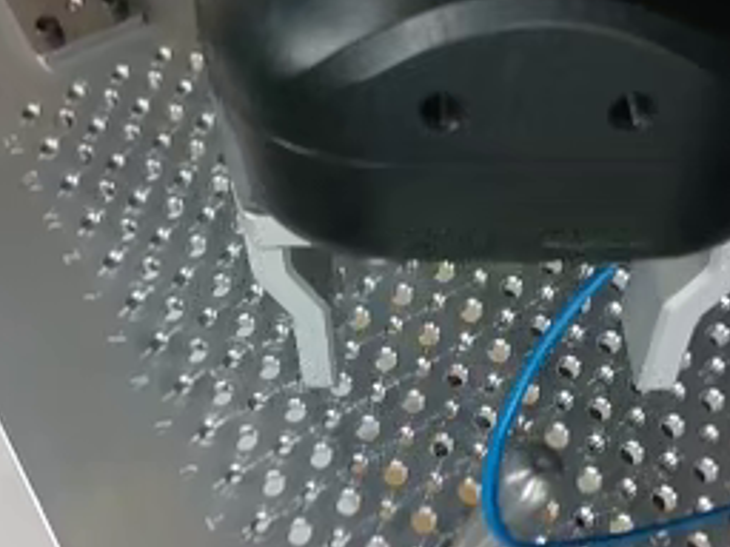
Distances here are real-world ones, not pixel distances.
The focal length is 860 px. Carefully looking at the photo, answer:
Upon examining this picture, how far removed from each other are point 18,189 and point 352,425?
0.17 metres

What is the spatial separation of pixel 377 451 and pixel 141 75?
196 millimetres

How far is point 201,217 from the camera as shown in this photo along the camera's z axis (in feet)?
1.19

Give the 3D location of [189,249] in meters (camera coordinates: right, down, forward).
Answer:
(-0.070, -0.010, 0.355)

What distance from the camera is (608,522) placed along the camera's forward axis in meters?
0.31

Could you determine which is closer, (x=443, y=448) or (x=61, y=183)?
(x=443, y=448)

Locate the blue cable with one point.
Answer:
(511, 408)

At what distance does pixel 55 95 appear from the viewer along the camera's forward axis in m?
0.38

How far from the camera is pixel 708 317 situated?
344mm

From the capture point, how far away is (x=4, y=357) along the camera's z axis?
334 millimetres

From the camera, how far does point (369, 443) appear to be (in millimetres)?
320

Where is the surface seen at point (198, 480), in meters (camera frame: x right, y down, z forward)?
(-0.060, 0.075, 0.314)

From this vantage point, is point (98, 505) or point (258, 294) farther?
point (258, 294)

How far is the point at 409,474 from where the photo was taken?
0.32m

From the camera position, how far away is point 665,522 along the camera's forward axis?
0.30 metres

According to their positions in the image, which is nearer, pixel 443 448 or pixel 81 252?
pixel 443 448

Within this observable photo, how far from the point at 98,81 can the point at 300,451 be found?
18.7 centimetres

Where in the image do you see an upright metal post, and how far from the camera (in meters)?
[520, 494], 0.162 meters

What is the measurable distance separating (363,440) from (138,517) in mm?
84
